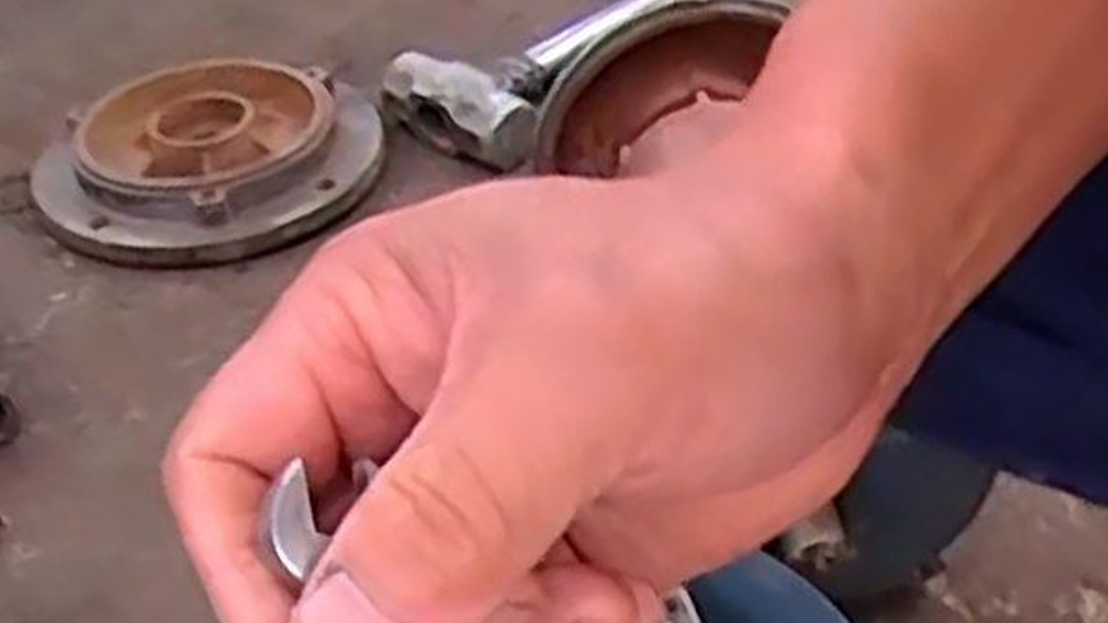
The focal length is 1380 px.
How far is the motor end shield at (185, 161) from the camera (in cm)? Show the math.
Opposite edges: (30, 192), (384, 134)
Physical size: about 24.8 cm
Size in the image = sqrt((384 - 30)^2 + (192 - 134)^2) = 359 px
Distance = focal length * physical size / size in the image = 1380 * 24.8 / 359 = 95.3 cm
